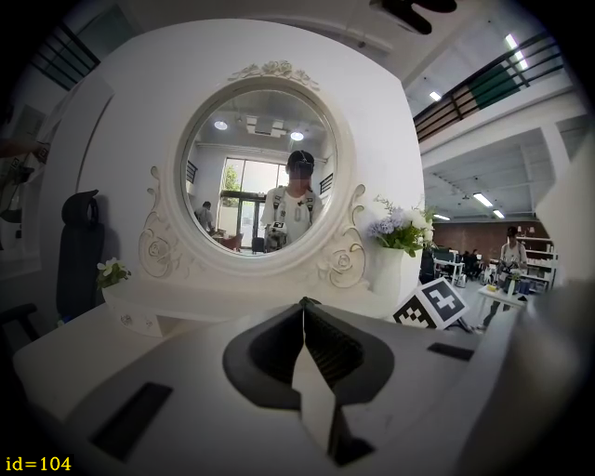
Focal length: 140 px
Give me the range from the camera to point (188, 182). around 320 millimetres
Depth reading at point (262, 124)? around 360 millimetres
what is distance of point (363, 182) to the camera around 406 millimetres
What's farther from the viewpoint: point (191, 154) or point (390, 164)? point (390, 164)
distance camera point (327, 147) around 390 millimetres
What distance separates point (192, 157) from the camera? around 321 millimetres
